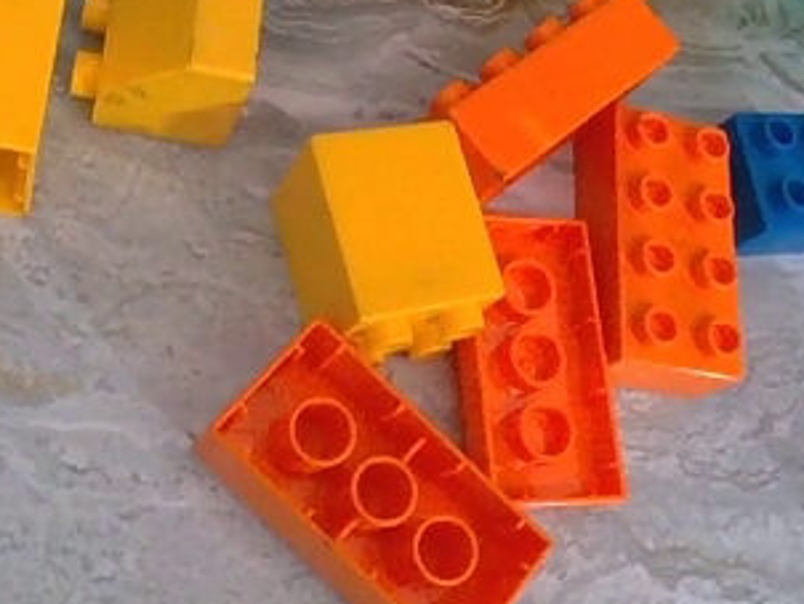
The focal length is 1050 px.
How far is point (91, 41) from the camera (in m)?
0.23
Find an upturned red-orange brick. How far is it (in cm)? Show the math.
Location: (376, 488)
Edge pixels: (318, 567), (443, 437)
Size in the image = sqrt((443 - 318)^2 + (567 - 437)^2) = 180 px
True size ≈ 3.4 cm
Depth = focal length * true size / size in the image = 1050 * 3.4 / 180 = 19.8 cm
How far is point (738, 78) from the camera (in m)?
0.29
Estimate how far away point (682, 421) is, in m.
0.25
